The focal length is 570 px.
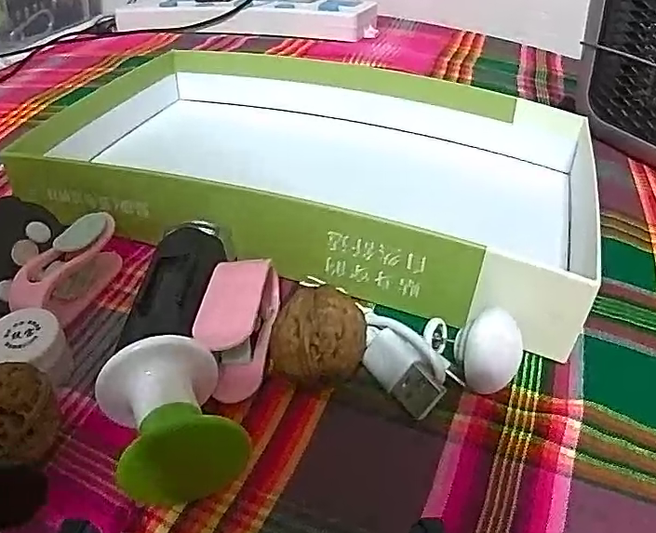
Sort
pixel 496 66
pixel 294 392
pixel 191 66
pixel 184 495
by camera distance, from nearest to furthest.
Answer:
pixel 184 495 < pixel 294 392 < pixel 191 66 < pixel 496 66

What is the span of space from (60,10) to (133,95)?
0.392m

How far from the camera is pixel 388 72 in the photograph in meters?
0.289

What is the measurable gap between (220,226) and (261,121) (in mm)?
134

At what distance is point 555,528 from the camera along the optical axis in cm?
13.1

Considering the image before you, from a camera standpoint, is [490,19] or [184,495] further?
[490,19]

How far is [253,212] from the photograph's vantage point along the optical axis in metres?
0.189

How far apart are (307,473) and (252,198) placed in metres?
0.090

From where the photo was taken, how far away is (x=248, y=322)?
6.03 inches

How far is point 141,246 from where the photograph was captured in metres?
0.217

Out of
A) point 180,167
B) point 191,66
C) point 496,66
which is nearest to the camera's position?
point 180,167

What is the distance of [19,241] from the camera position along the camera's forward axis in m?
0.182

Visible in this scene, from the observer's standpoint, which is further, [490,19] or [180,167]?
[490,19]

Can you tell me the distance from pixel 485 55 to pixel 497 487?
42.5 centimetres

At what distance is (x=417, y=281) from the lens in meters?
0.183

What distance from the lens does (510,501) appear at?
0.138m

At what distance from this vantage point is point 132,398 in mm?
134

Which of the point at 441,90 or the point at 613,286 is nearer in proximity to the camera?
the point at 613,286

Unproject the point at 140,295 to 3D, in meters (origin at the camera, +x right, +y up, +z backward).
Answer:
(-0.058, -0.008, -0.171)

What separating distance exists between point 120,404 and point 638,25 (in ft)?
1.098

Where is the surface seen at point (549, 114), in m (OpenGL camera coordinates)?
(0.112, 0.080, -0.269)

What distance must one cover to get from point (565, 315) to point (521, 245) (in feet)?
0.214

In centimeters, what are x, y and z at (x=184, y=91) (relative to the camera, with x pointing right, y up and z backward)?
(-8.4, 11.1, -33.6)
